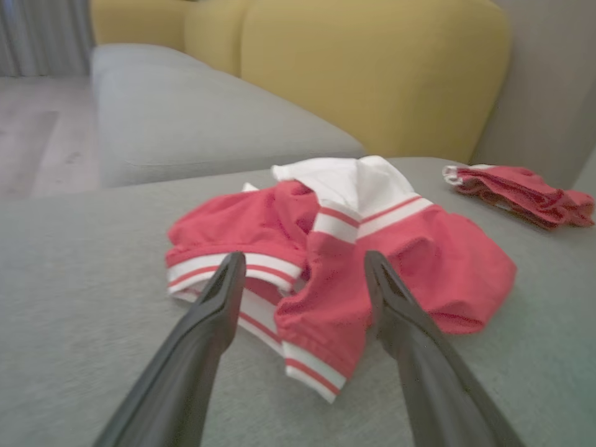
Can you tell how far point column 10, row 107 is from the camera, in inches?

72.5 in

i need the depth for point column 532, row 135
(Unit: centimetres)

73.8 cm

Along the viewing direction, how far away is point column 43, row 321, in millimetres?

172 mm

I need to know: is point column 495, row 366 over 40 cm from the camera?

No

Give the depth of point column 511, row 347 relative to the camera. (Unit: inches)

7.9 in

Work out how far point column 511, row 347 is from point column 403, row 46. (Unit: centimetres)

67.0 cm

